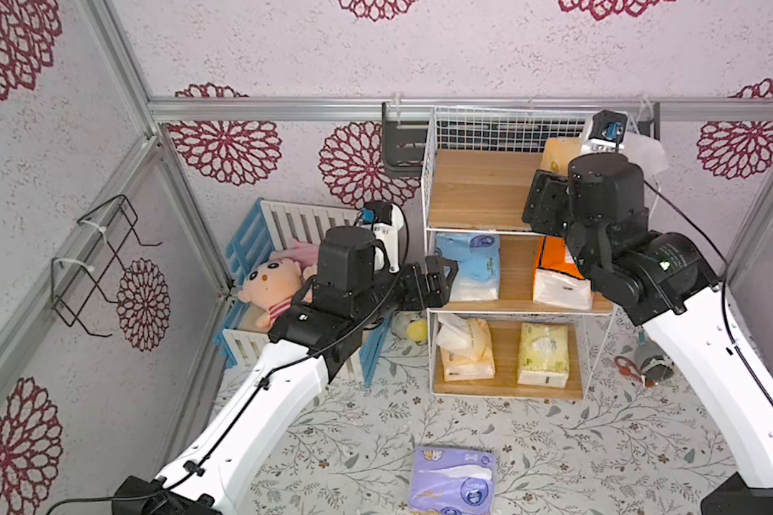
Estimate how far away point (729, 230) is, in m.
1.19
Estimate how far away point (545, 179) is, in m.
0.62
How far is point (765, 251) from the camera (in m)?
1.17
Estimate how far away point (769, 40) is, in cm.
88.6
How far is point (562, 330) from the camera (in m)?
1.07
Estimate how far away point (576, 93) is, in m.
0.95
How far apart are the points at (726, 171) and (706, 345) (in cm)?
77.8
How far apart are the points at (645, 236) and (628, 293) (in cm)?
7.6
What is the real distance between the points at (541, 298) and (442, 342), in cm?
27.1
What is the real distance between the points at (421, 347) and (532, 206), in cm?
54.1
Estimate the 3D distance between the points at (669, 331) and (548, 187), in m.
0.22
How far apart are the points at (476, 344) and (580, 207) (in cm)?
53.9
